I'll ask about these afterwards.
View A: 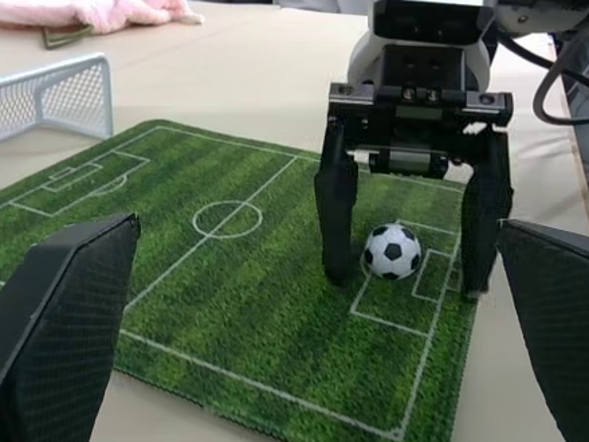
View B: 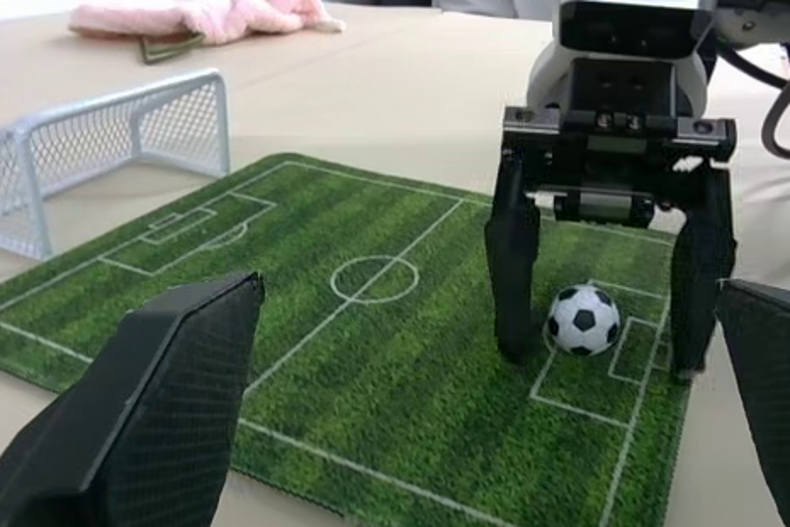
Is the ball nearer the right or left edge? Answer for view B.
right
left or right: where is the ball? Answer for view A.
right
